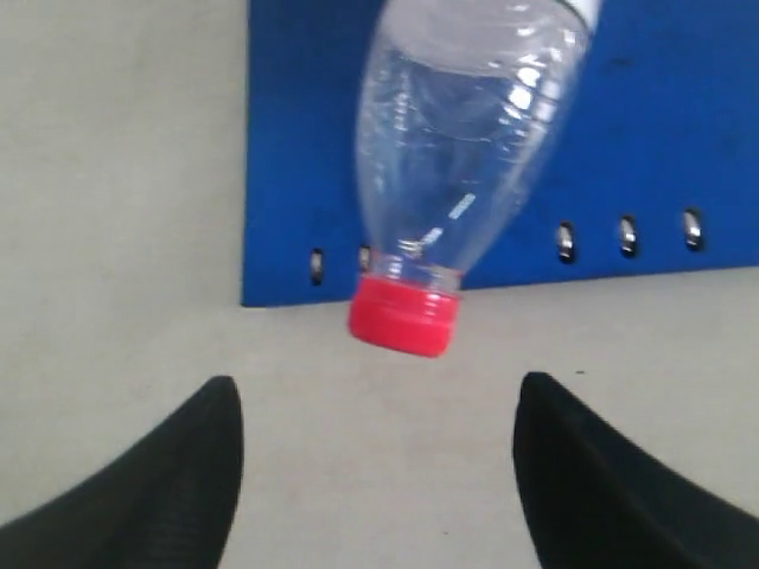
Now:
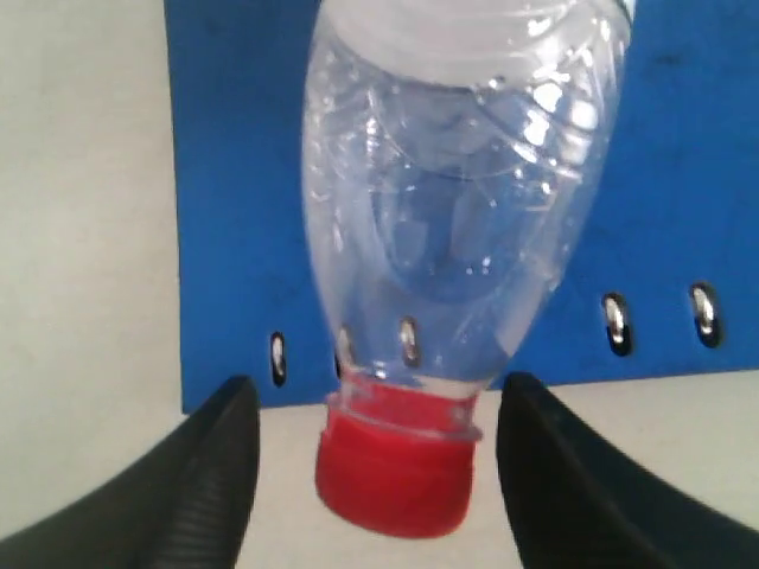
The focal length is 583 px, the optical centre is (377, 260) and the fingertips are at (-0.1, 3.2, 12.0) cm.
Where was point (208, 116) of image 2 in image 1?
[279, 88]
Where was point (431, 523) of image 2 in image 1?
[426, 347]
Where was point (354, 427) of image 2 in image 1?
[379, 285]
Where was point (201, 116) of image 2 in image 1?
[271, 92]
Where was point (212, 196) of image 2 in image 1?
[280, 148]
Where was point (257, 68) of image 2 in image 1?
[319, 53]
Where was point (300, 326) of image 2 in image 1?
[335, 244]
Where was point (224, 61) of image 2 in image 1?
[294, 47]
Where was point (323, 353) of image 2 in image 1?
[351, 264]
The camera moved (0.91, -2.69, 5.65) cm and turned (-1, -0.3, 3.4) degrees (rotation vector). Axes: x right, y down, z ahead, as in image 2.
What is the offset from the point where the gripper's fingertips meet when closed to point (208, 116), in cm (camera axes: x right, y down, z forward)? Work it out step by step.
In image 1: (279, 88)
Lens distortion: small
Corrected for the turn = (279, 88) rotated by (1, 0.3, -3.4) degrees = (271, 83)
Parallax in x = 271 - 208 = 63 px
Pixels from centre = 271 - 377 = -106 px
Depth = (focal length · move right - pixels from centre · move ahead) / parallax = (583 · 0.91 - (-106) · 5.65) / 63 = (530.53 - (-598.9)) / 63 = 1129.43 / 63 = 17.9 cm
Right of the camera = (x - centre x) · depth / focal length = (208 - 377) · 17.9 / 583 = -5.2 cm
Down from the camera = (y - centre y) · depth / focal length = (116 - 260) · 17.9 / 583 = -4.4 cm
From the fingertips = (right, down, depth) - fingertips = (-5.2, -4.4, 17.9) - (-0.1, 3.2, 12.0) = (-5.1, -7.6, 5.9) cm
Would closing now pinch that exact spot? no
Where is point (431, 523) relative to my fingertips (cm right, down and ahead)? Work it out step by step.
In image 1: (426, 347)
Lens distortion: small
Corrected for the turn = (426, 347) rotated by (1, 0.3, -3.4) degrees = (434, 334)
Parallax in y = 334 - 523 = -189 px
Pixels from centre = 334 - 260 = 74 px
Depth = (focal length · move down - pixels from centre · move ahead) / parallax = (583 · (-2.69) - 74 · 5.65) / (-189) = (-1568.27 - 418.1) / (-189) = -1986.37 / (-189) = 10.5 cm
Right of the camera = (x - centre x) · depth / focal length = (431 - 377) · 10.5 / 583 = 1.0 cm
Down from the camera = (y - centre y) · depth / focal length = (523 - 260) · 10.5 / 583 = 4.7 cm
From the fingertips = (right, down, depth) - fingertips = (1.0, 4.7, 10.5) - (-0.1, 3.2, 12.0) = (1.1, 1.5, -1.5) cm
Would closing now pinch that exact spot? yes
